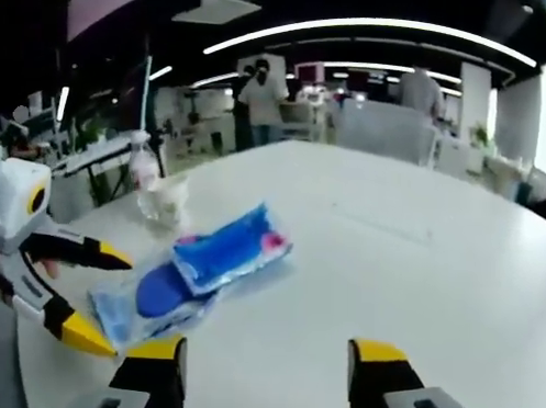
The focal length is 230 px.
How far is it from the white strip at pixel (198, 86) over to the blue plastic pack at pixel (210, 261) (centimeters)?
602.7 centimeters
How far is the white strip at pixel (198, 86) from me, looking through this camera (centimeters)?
469.4 centimeters
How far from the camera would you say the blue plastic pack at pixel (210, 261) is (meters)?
0.267 meters
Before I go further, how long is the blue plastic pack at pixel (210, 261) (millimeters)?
132 millimeters
